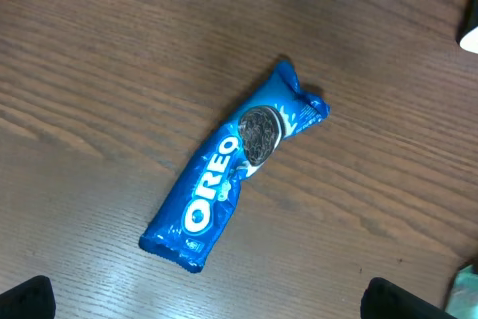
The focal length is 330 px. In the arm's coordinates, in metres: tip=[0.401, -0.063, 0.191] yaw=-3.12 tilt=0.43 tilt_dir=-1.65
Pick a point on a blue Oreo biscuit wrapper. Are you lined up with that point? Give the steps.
Blue Oreo biscuit wrapper: at (282, 109)
Going straight down, the gripper lands at: (195, 214)
Offset right in the picture ≈ 0.069 m
Offset up in the picture ≈ 0.087 m
Picture right, in the arm's axes = (cos(yaw), sin(yaw)) = (cos(-3.12), sin(-3.12)) = (-1.000, -0.022)
Picture up, in the arm's axes = (-sin(yaw), cos(yaw)) = (0.022, -1.000)
Move = offset right × picture right + offset up × picture up = 0.069 × (-1.000, -0.022) + 0.087 × (0.022, -1.000) = (-0.067, -0.089) m
New position = tip + move = (0.401, -0.063) + (-0.067, -0.089) = (0.334, -0.152) m
Length of the move = √((-0.067)² + (-0.089)²) = 0.111 m
Lined up (within 0.02 m)? 0.111 ≥ 0.02, so no
